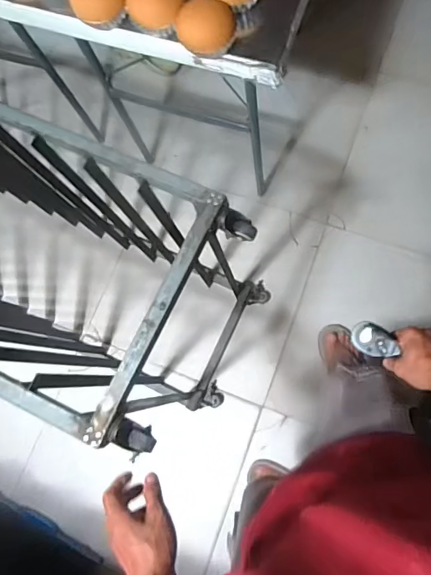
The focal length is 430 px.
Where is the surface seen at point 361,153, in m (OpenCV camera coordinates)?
(0.486, -0.442, 1.375)

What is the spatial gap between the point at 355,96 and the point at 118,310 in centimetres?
106.9

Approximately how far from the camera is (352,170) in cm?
136.9

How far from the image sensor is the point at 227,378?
4.312 feet

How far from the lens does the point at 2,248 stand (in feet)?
4.93

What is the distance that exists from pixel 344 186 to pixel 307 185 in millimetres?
122

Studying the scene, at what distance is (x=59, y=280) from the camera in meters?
1.46

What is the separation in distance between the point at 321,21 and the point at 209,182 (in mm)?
671

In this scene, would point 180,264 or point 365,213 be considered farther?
point 365,213

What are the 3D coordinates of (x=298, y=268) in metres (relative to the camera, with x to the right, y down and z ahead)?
(0.263, -0.058, 1.345)

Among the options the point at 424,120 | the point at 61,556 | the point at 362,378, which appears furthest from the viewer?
the point at 424,120

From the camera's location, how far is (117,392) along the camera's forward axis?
60.7 centimetres

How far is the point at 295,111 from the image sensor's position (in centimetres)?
142.4

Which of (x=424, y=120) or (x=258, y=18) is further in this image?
(x=424, y=120)

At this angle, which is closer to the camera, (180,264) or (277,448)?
(180,264)

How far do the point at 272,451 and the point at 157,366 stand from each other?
0.42 metres

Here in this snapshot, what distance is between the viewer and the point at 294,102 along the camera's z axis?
4.687 ft

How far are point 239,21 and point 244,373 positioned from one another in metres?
0.94

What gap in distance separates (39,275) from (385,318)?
1.11m

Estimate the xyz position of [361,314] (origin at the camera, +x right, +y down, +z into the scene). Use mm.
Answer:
(446, 82, 1299)

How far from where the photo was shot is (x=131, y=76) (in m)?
1.47

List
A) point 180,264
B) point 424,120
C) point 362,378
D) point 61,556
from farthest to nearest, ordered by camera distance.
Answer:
point 424,120 > point 61,556 > point 362,378 > point 180,264

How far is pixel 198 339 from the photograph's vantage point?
1.36m
